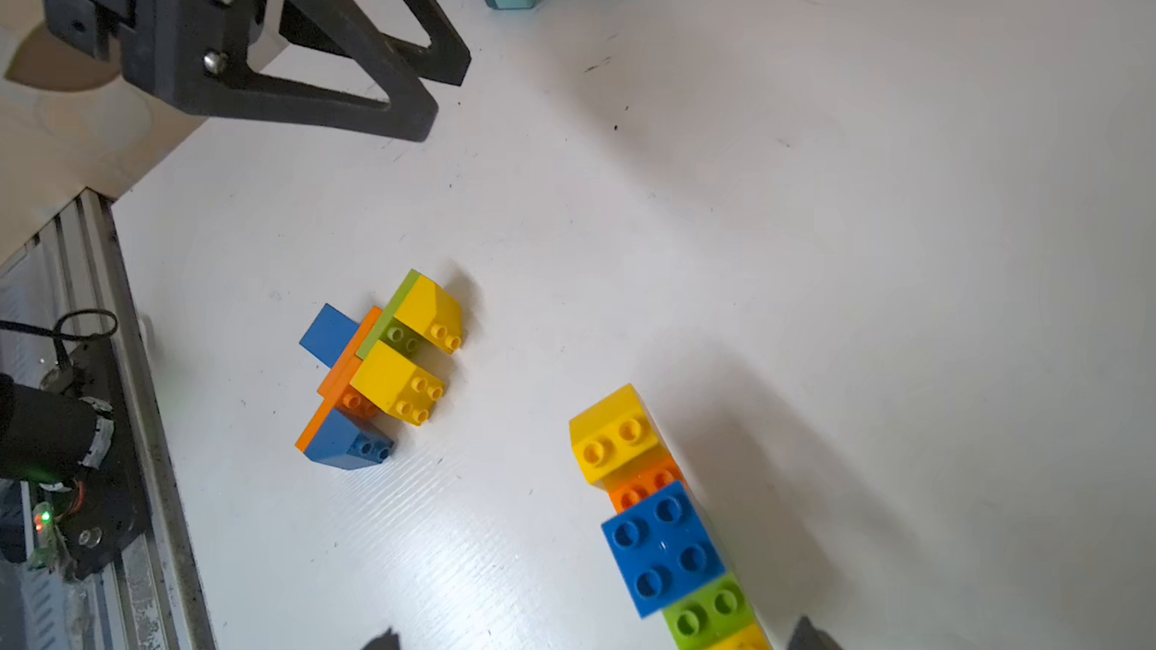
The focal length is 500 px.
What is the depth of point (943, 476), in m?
0.233
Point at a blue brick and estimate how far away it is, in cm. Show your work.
Position in the image: (658, 537)
Edge pixels: (620, 569), (704, 527)
Apparent size = sqrt((704 - 620)^2 + (569 - 527)^2) = 94 px
Physical size ≈ 3.2 cm
Depth = focal length * physical size / apparent size = 500 * 3.2 / 94 = 17.0 cm
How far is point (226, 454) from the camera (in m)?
0.365
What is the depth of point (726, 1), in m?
0.361
